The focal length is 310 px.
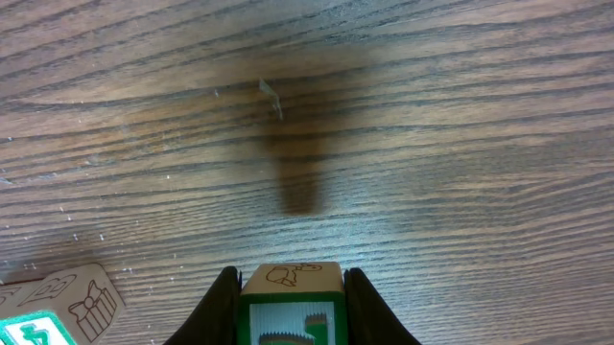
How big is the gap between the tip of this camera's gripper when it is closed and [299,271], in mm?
4

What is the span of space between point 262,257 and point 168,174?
0.188ft

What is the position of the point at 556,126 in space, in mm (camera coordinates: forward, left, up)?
(123, -101, 18)

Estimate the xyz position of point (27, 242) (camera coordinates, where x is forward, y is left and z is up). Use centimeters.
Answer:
(15.0, 13.4, -3.5)

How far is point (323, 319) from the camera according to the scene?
0.076 metres

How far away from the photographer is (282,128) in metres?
0.127

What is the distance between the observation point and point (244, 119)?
12.6 centimetres

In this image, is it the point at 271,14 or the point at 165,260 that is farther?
the point at 165,260

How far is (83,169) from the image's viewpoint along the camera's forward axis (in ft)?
0.444

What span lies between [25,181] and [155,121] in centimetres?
7.0

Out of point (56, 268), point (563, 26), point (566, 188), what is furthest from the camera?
point (56, 268)

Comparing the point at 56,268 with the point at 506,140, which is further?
the point at 56,268

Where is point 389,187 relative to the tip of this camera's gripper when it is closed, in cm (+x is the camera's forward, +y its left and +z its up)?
(4.0, -3.7, 2.8)

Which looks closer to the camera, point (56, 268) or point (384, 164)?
point (384, 164)

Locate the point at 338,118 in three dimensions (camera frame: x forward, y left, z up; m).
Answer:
(0.125, -0.014, 0.021)

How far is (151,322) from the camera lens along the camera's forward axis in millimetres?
165

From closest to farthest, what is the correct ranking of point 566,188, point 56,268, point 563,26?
1. point 563,26
2. point 566,188
3. point 56,268

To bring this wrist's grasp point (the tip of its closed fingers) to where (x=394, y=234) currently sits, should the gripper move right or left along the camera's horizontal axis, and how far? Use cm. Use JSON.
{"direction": "right", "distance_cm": 4.2}

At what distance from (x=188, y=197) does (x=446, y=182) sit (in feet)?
0.371

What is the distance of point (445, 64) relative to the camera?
11.7 cm

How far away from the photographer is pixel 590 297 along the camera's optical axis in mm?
152

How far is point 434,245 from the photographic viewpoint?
0.144m

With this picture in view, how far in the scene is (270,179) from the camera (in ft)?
0.443

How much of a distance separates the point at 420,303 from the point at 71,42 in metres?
0.191

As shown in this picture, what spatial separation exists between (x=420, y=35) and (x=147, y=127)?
0.113 metres

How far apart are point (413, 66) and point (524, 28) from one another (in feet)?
0.133

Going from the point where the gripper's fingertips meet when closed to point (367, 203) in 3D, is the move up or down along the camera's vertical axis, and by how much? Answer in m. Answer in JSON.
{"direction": "up", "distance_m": 0.021}
